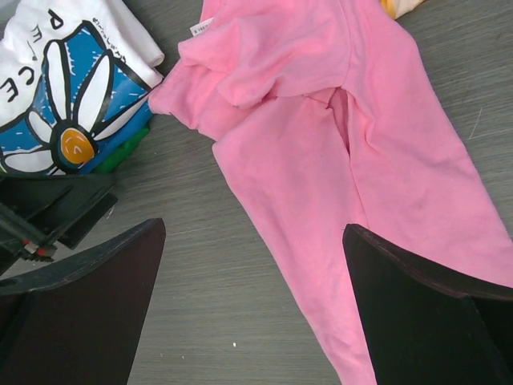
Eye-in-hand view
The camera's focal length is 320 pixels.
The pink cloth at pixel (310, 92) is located 7.9in from the end effector's fingertips.
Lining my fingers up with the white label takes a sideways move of 2.6in left.
